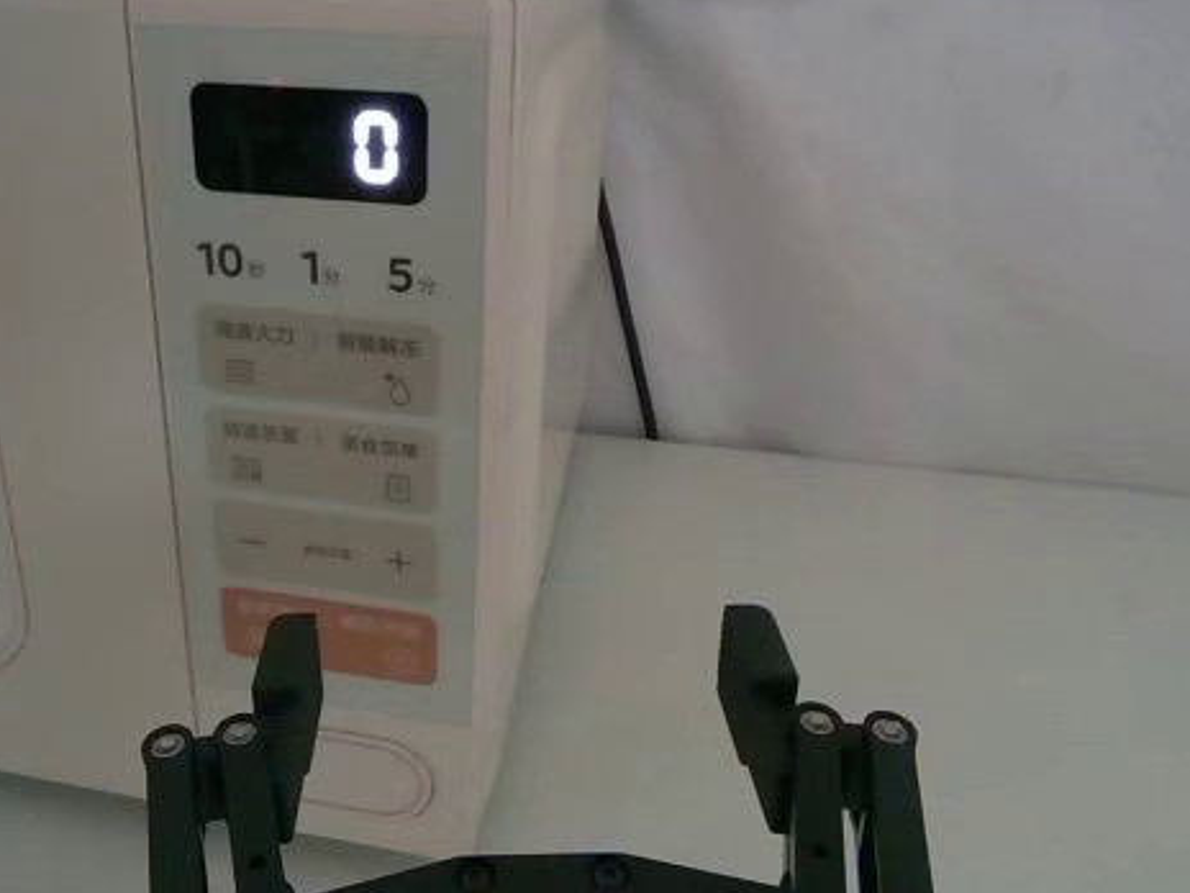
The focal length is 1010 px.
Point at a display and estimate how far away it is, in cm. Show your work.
Location: (262, 139)
Opposite edges: (193, 136), (426, 150)
Size in pixels = √((426 − 193)² + (150 − 136)²) = 233 px
True size ≈ 5.1 cm
Depth = focal length × true size / size in pixels = 1010 × 5.1 / 233 = 22.1 cm
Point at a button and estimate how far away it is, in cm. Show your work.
Location: (262, 542)
Opposite edges: (217, 535), (433, 565)
Size in pixels = √((433 − 217)² + (565 − 535)²) = 218 px
True size ≈ 5.6 cm
Depth = focal length × true size / size in pixels = 1010 × 5.6 / 218 = 25.9 cm
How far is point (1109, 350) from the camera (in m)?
0.48
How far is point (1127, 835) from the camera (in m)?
0.32
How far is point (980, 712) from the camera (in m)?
0.36
